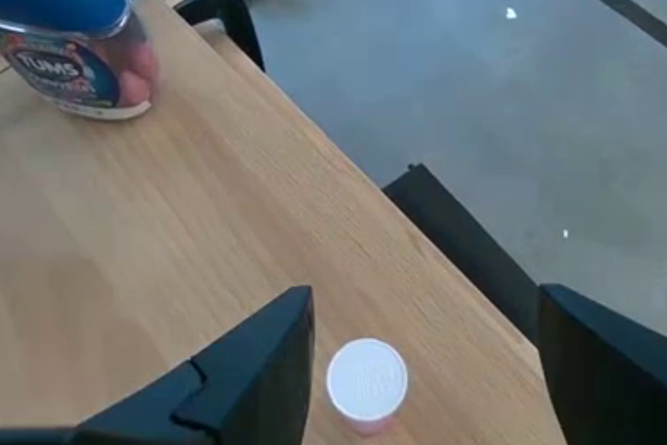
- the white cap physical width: 0.027 m
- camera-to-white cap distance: 0.185 m
